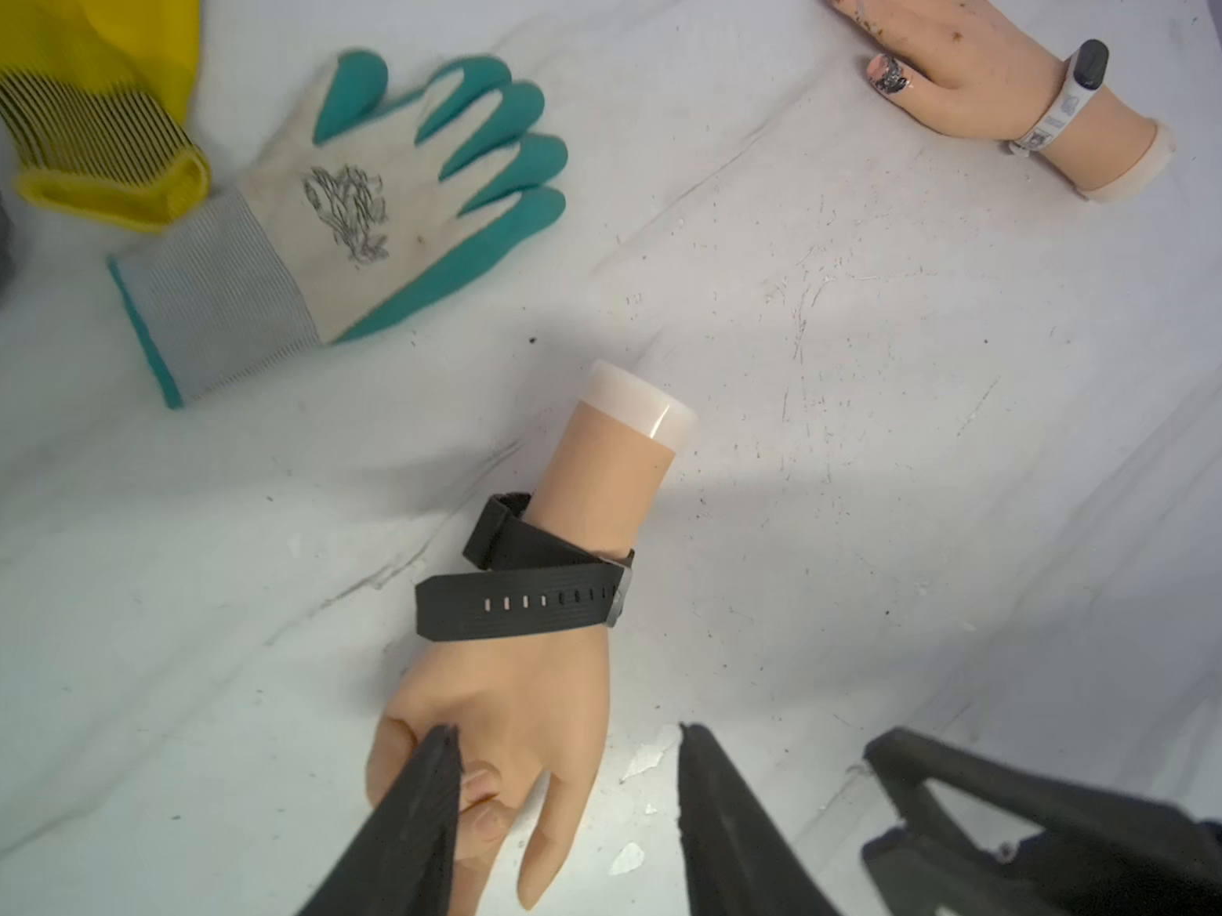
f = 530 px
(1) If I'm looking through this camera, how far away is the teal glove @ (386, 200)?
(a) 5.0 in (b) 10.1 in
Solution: b
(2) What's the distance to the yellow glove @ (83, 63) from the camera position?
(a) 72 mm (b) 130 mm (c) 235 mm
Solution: c
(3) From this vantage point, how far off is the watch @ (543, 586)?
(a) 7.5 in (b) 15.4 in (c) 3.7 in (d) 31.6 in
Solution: a
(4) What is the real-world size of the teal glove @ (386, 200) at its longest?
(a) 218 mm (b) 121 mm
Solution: a
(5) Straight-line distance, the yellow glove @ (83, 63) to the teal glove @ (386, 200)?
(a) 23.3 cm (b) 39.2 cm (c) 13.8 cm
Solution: c
